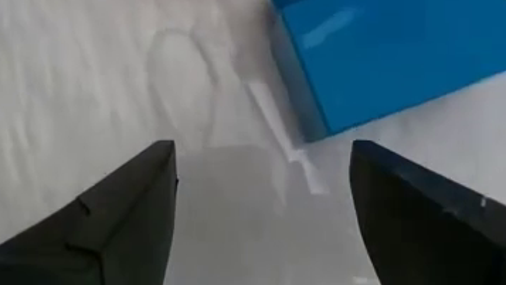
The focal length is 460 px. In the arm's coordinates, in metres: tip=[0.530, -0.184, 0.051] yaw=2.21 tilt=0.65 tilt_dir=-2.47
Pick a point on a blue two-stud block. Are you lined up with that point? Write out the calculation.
Blue two-stud block: at (398, 19)
Going straight down, the gripper lands at: (250, 183)
Error right in the picture ~ 0.042 m
Error up in the picture ~ 0.043 m
Picture right, in the arm's axes = (cos(yaw), sin(yaw)) = (cos(2.21), sin(2.21)) = (-0.597, 0.803)
Picture up, in the arm's axes = (-sin(yaw), cos(yaw)) = (-0.803, -0.597)
Move = error right * picture right + error up * picture up = 0.042 * (-0.597, 0.803) + 0.043 * (-0.803, -0.597) = (-0.060, 0.008) m
Target = tip + move = (0.530, -0.184) + (-0.060, 0.008) = (0.470, -0.176) m
Length of the move = sqrt((-0.060)**2 + 0.008**2) = 0.061 m
Lined up (within 0.02 m)? 0.061 >= 0.02, so no
